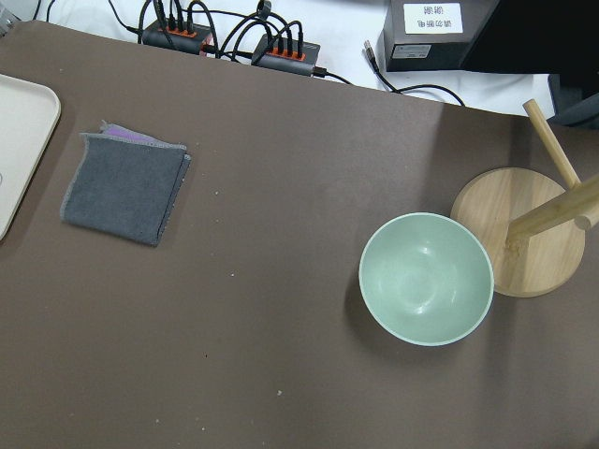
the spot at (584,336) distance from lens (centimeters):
46.9
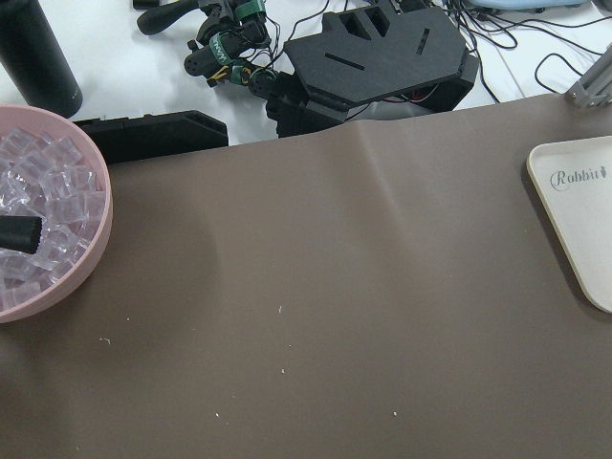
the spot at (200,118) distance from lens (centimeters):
48.4
